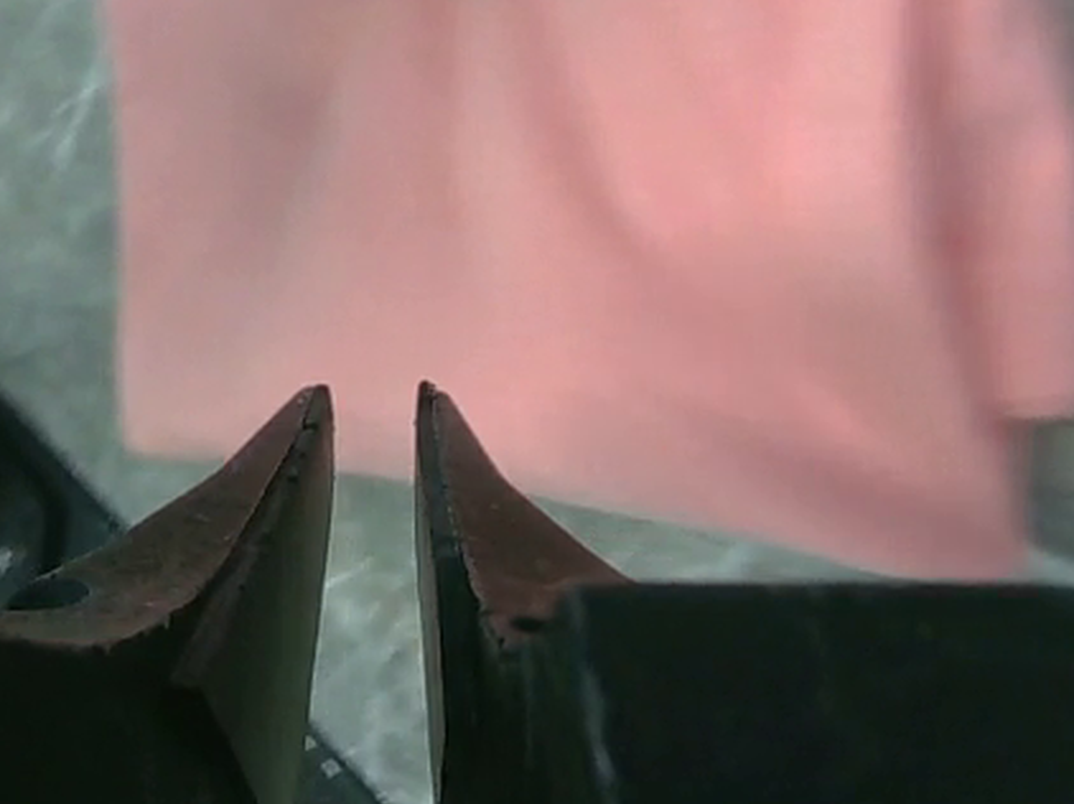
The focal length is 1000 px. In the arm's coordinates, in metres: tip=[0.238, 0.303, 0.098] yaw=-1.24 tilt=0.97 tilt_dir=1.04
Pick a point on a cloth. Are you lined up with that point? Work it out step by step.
Cloth: at (594, 44)
Spot straight below the gripper: (617, 332)
Gap right in the picture ~ -0.009 m
Gap up in the picture ~ 0.055 m
Picture right, in the arm's axes = (cos(yaw), sin(yaw)) = (cos(-1.24), sin(-1.24)) = (0.325, -0.946)
Picture up, in the arm's axes = (-sin(yaw), cos(yaw)) = (0.946, 0.325)
Move = gap right * picture right + gap up * picture up = -0.009 * (0.325, -0.946) + 0.055 * (0.946, 0.325) = (0.049, 0.026) m
Goal = tip + move = (0.238, 0.303) + (0.049, 0.026) = (0.287, 0.329) m
Distance to move = sqrt(0.049**2 + 0.026**2) = 0.055 m
Lined up (within 0.02 m)? 0.055 >= 0.02, so no
